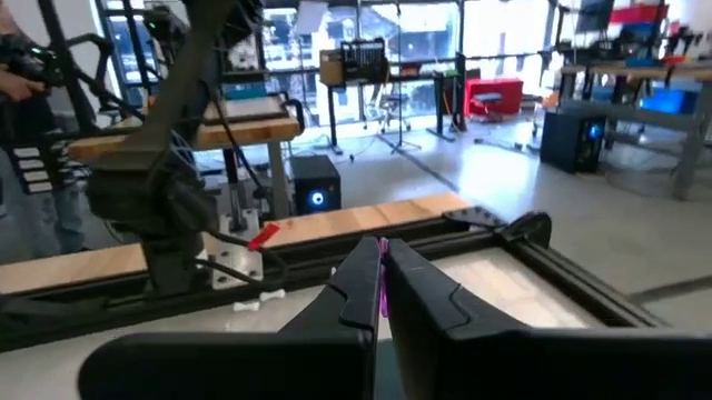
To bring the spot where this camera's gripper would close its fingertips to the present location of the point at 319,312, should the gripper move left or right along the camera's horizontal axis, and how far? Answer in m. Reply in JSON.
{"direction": "left", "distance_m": 0.017}

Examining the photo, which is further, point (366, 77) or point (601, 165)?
point (366, 77)

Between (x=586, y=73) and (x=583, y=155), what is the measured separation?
730 mm

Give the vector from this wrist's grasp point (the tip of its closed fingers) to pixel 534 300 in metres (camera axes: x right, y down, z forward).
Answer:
(0.160, 0.079, 0.231)

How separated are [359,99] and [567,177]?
2341 mm

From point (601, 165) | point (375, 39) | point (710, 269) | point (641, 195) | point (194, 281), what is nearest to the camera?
point (194, 281)

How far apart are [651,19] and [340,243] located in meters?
3.762

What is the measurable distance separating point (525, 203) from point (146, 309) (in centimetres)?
256.9

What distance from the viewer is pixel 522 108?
4555 millimetres

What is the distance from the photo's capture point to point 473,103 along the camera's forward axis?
4.383m

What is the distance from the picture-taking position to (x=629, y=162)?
10.287 feet

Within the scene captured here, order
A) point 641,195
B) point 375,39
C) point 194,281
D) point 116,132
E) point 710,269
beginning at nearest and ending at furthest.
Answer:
1. point 194,281
2. point 116,132
3. point 710,269
4. point 641,195
5. point 375,39

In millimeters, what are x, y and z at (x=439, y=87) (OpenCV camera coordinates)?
(1007, -1289, 4232)

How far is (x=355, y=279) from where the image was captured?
0.257ft

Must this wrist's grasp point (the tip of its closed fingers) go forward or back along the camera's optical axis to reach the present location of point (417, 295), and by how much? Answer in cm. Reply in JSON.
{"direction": "back", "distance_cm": 3.7}

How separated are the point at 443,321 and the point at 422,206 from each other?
51.4cm

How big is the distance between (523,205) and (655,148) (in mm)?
1320

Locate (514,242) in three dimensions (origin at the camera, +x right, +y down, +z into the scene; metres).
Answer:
(0.182, 0.052, 0.409)

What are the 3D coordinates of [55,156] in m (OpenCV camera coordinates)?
(-1.083, -0.149, 1.297)

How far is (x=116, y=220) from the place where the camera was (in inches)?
12.13

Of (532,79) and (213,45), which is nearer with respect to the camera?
(213,45)

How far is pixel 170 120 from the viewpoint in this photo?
33.9 centimetres

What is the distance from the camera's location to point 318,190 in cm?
188.1

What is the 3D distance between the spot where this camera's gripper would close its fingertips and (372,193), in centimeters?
272.3

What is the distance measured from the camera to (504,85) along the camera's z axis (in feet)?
14.245

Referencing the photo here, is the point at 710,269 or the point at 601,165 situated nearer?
the point at 710,269

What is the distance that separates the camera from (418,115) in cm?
447.5
